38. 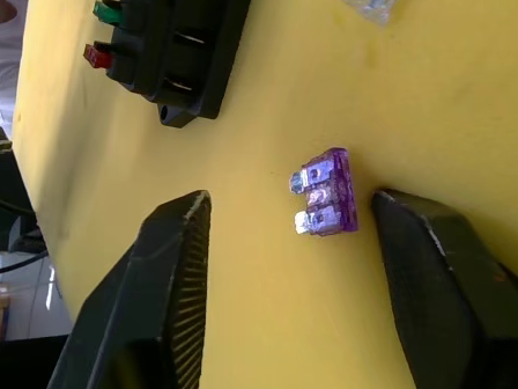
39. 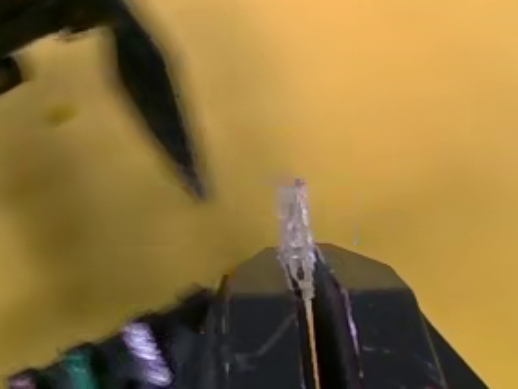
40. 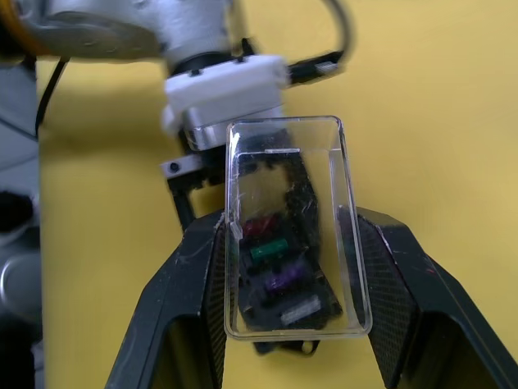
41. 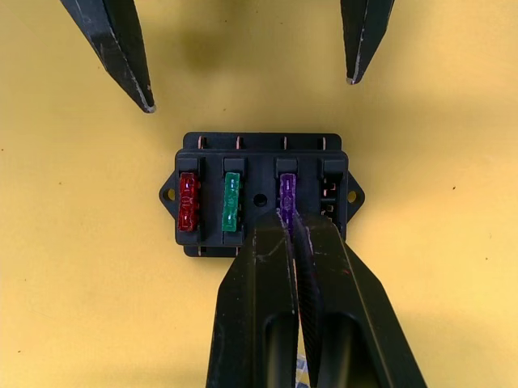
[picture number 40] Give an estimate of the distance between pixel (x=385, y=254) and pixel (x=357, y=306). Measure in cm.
~2.0 cm.

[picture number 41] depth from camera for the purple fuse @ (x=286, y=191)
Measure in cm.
~11.7 cm.

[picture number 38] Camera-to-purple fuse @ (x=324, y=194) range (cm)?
~10.1 cm.

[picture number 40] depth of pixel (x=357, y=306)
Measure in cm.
~8.3 cm.

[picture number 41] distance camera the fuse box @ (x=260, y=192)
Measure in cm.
~12.5 cm.

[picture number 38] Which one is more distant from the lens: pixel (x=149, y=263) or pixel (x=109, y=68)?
Pixel (x=109, y=68).

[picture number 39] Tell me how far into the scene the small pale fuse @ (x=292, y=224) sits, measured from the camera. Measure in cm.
~10.1 cm.

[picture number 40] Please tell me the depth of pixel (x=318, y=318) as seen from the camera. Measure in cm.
~8.8 cm.

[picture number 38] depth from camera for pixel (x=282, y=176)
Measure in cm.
~12.1 cm.

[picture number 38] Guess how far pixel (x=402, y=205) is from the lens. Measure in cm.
~8.1 cm.

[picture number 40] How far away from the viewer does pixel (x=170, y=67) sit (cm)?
~17.6 cm.

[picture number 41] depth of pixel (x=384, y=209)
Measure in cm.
~14.0 cm.

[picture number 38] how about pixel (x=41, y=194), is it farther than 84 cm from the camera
No.

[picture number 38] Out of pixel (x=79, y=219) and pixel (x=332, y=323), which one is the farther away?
Pixel (x=79, y=219).

